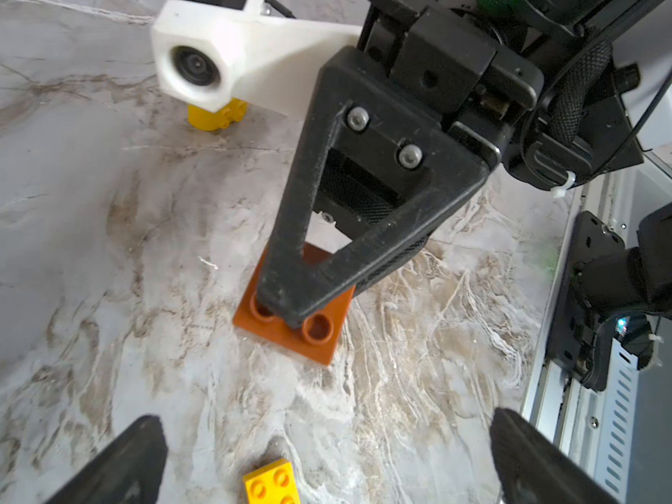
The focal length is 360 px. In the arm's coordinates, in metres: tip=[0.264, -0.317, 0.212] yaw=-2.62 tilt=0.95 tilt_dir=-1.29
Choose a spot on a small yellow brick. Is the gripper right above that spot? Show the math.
Small yellow brick: pixel (275, 502)
Where the gripper would land: (241, 418)
Gap right in the image ≈ 0.024 m
Gap up in the image ≈ -0.047 m
Image right, in the arm's axes = (cos(yaw), sin(yaw)) = (cos(-2.62), sin(-2.62)) = (-0.867, -0.498)
Image up, in the arm's axes = (-sin(yaw), cos(yaw)) = (0.498, -0.867)
Move = gap right × image right + gap up × image up = 0.024 × (-0.867, -0.498) + (-0.047) × (0.498, -0.867) = (-0.044, 0.029) m
Target = tip + move = (0.264, -0.317) + (-0.044, 0.029) = (0.220, -0.288) m
Length of the move = √((-0.044)² + 0.029²) = 0.053 m
Lined up (within 0.02 m)? 0.053 ≥ 0.02, so no
